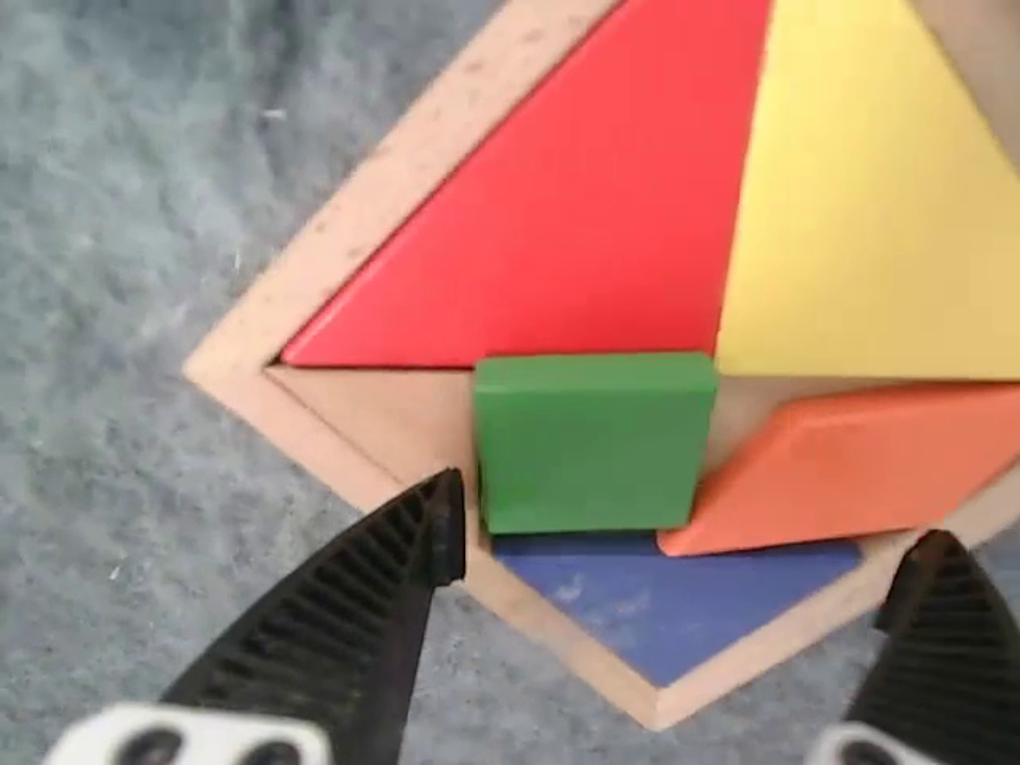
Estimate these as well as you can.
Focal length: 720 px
the green square est. width - 3.9 centimeters
the green square camera depth - 12.1 centimeters
camera-to-tray distance - 10.9 centimeters
